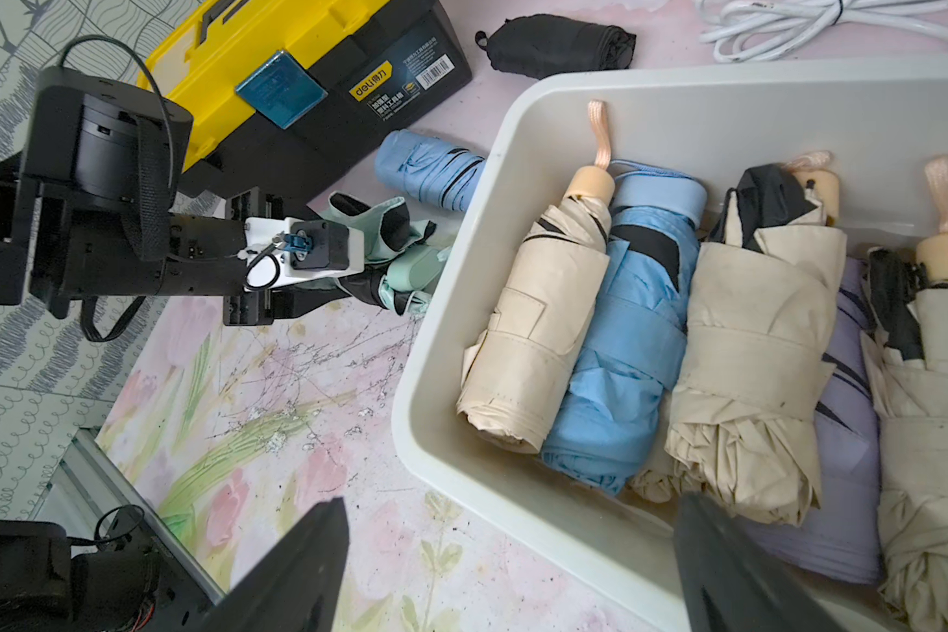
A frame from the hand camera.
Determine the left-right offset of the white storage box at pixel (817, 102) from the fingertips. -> The horizontal offset in the image from the tool tip to the white storage box at pixel (817, 102) is 5.3 inches to the right.
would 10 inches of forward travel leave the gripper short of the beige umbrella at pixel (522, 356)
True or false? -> false
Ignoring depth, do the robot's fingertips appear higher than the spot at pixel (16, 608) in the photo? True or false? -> True.
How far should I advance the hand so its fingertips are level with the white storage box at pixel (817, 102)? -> Depth-wise, along the approach, the white storage box at pixel (817, 102) lies in front of the fingers by 5.6 inches.
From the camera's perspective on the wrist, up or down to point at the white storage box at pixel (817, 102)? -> To point straight at the white storage box at pixel (817, 102), the robot's hand shifts in its camera picture up.
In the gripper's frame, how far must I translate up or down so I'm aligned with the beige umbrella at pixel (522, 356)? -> The gripper's vertical error to the beige umbrella at pixel (522, 356), expressed in its own frame, is 1.7 inches down.
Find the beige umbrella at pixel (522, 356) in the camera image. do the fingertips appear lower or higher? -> The fingertips are lower in the camera image.
